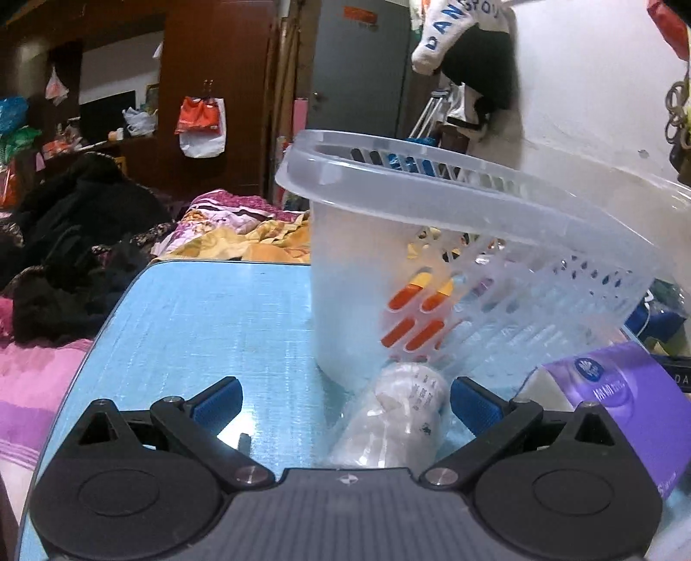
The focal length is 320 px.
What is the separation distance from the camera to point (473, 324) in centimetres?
15.2

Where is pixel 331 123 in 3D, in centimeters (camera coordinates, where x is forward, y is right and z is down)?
(227.0, -11.5, -146.0)

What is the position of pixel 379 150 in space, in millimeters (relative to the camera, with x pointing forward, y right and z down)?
(260, 29, -137)

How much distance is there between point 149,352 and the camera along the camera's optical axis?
0.614 ft

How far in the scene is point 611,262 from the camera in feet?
0.427

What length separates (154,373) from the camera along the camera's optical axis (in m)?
0.174

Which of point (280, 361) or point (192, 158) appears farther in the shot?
point (192, 158)

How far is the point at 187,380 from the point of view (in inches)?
6.93

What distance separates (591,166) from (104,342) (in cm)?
119.5

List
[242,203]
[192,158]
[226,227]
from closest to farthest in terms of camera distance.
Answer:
[226,227]
[242,203]
[192,158]

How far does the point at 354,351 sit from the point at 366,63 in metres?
2.697

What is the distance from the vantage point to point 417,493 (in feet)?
0.179

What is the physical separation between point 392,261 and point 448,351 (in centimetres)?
6.1

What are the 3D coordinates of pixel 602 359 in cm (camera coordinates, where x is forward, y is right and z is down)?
(13.3, 13.9, 2.9)

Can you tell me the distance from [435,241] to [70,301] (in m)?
0.828

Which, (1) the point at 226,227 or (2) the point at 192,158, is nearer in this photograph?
(1) the point at 226,227

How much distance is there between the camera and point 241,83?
1.726 meters

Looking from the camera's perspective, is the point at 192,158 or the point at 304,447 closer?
the point at 304,447

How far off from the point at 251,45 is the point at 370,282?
235.8 centimetres

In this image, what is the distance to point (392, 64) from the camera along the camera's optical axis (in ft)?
6.769

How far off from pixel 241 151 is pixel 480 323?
2307 millimetres

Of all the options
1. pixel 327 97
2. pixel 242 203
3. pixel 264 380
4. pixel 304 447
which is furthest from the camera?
pixel 327 97

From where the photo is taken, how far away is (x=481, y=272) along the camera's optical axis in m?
0.135
